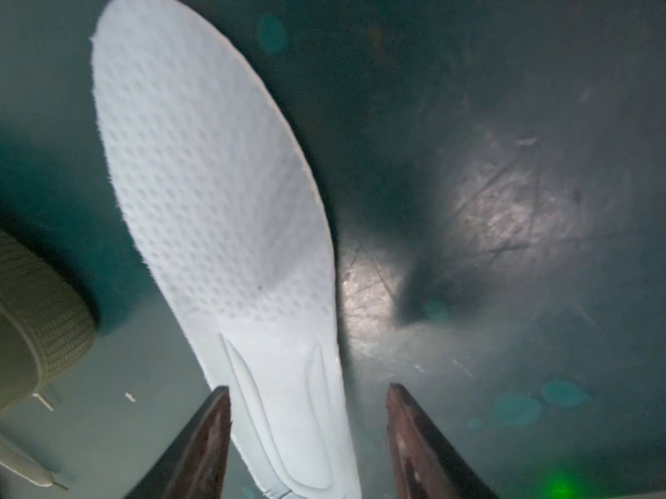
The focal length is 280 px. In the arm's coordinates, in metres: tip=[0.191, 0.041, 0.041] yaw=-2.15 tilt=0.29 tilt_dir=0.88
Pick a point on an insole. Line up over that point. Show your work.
Insole: pixel (216, 191)
Spot straight below the gripper: (321, 341)
Error right in the image ≈ -0.043 m
Error up in the image ≈ 0.058 m
Image right, in the arm's axes = (cos(yaw), sin(yaw)) = (cos(-2.15), sin(-2.15)) = (-0.547, -0.837)
Image up, in the arm's axes = (-sin(yaw), cos(yaw)) = (0.837, -0.547)
Move = error right * image right + error up * image up = -0.043 * (-0.547, -0.837) + 0.058 * (0.837, -0.547) = (0.072, 0.004) m
Target = tip + move = (0.191, 0.041) + (0.072, 0.004) = (0.263, 0.045) m
Distance to move = sqrt(0.072^2 + 0.004^2) = 0.072 m
Lined up before the move (within 0.02 m)? 0.072 >= 0.02, so no
